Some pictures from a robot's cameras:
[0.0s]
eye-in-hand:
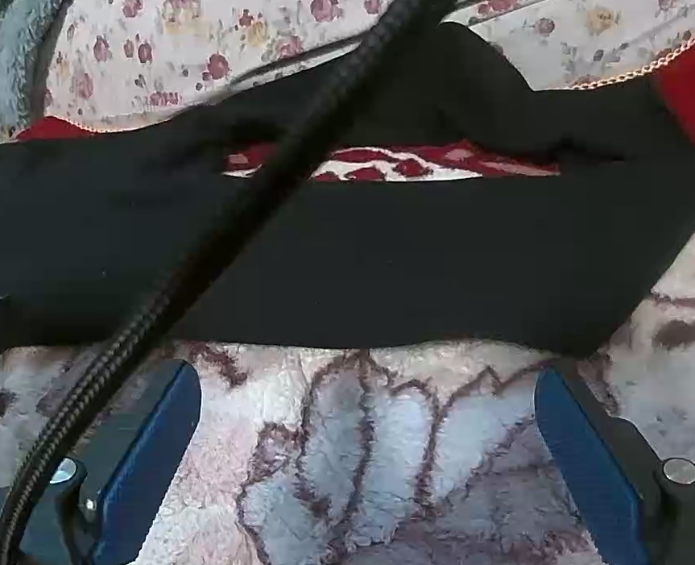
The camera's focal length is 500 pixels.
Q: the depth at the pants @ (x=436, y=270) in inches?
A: 8.4
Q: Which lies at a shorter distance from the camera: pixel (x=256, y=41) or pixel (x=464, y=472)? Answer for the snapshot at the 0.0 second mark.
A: pixel (x=464, y=472)
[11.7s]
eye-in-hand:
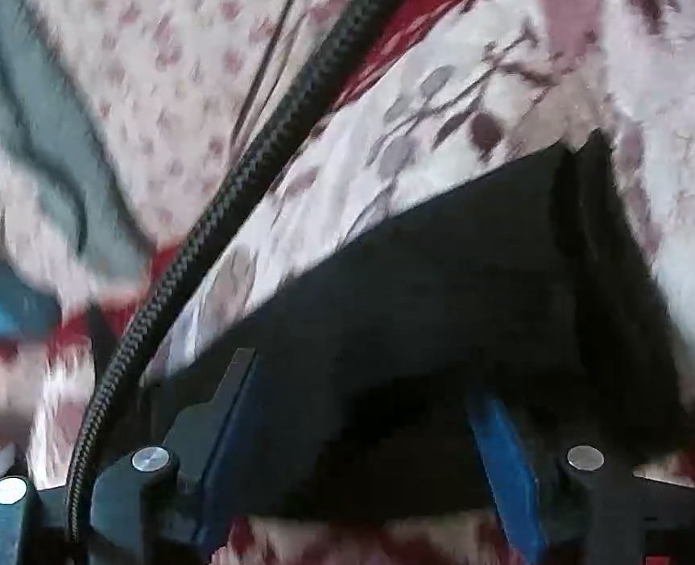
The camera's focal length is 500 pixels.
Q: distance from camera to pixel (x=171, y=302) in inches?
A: 2.7
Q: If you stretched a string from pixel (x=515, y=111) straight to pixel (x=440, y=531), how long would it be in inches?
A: 7.1
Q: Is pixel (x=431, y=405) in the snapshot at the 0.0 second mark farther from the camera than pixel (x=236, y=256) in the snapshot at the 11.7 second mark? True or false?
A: False.
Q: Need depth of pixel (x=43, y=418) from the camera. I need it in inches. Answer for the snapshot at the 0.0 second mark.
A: 7.5
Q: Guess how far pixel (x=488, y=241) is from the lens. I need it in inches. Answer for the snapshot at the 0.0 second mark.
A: 8.5
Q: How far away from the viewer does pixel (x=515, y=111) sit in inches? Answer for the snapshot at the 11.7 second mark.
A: 8.2
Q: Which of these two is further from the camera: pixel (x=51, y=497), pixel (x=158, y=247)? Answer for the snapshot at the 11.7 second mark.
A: pixel (x=158, y=247)
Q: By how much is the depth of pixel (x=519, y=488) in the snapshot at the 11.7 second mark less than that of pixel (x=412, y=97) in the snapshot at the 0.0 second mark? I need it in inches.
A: 9.8
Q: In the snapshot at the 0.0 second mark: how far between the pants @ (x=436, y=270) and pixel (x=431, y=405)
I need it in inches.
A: 2.4
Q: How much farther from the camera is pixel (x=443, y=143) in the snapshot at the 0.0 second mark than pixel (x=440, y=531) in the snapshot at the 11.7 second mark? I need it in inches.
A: 6.4
